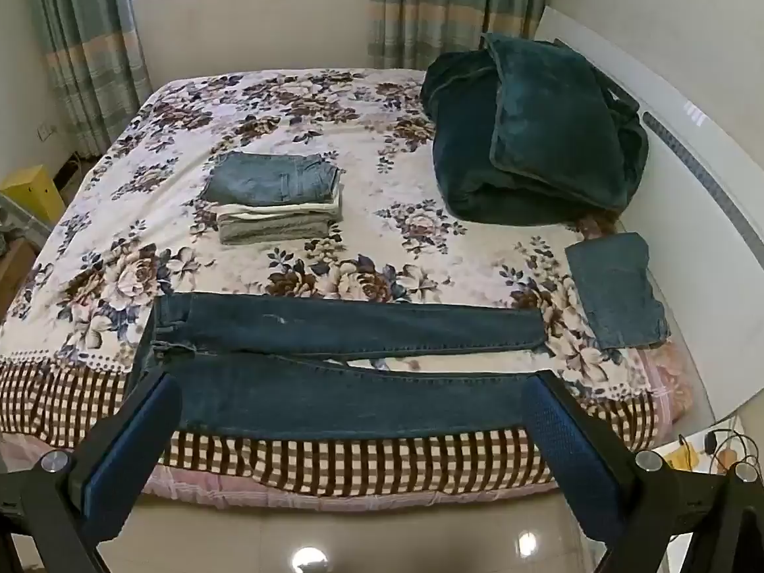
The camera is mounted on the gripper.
est. distance the denim at (242, 178) to the jeans at (246, 360): 51.8 centimeters
the jeans at (246, 360) depth value: 81.4 centimeters
the denim at (242, 178) actual length: 35.6 centimeters
estimated depth of the denim at (242, 178): 107.8 centimeters
